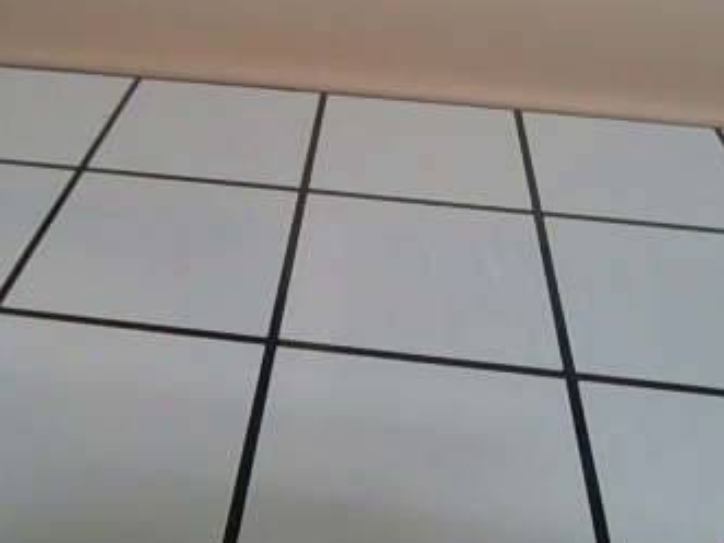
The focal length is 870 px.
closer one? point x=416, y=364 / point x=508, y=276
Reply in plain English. Point x=416, y=364, it seems.
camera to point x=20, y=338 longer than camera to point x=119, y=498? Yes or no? yes
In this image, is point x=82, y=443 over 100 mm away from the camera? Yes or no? yes
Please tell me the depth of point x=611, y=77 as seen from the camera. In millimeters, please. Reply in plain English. It's about 481 mm away.
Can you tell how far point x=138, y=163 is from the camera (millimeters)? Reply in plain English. About 382 mm.
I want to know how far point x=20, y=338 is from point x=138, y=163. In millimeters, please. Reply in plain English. I'd say 123 mm.
